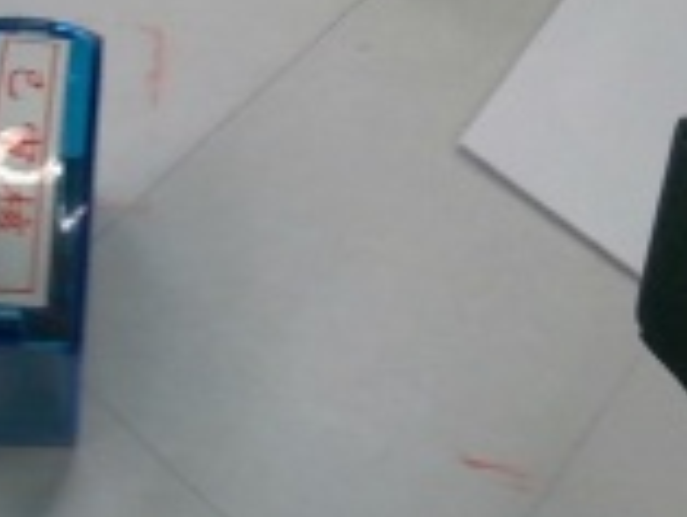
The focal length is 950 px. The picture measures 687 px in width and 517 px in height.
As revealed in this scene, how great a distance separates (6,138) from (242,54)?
0.272ft

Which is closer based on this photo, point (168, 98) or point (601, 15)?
point (168, 98)

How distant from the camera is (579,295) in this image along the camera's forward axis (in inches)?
7.70

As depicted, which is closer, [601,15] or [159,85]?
[159,85]

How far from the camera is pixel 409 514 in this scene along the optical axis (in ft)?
0.551

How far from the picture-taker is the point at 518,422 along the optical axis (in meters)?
0.181

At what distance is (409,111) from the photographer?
0.662 feet

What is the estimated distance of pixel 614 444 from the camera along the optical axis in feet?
0.606

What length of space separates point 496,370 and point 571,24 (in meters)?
0.086

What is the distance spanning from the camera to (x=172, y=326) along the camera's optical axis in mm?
169

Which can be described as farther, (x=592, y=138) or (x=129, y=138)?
(x=592, y=138)

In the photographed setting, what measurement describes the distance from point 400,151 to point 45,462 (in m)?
0.093

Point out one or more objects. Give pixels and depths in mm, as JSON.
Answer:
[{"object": "small blue stamp", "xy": [10, 225], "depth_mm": 118}]

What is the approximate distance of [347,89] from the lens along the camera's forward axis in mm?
200

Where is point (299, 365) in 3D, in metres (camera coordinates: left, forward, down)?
(0.008, 0.173, 0.019)

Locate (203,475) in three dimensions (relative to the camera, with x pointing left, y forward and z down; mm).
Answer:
(24, 160, 37)

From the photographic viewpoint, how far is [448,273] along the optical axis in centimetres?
18.9

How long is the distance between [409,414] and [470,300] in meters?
0.027
